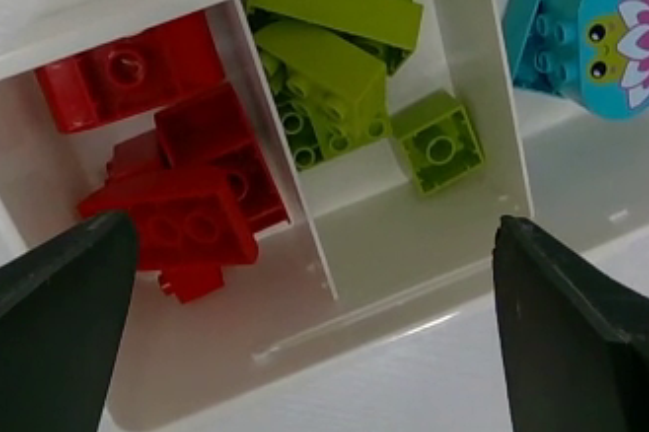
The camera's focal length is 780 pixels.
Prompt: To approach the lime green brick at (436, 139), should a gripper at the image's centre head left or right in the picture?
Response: right

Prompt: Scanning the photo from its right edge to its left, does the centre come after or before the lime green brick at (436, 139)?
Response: after

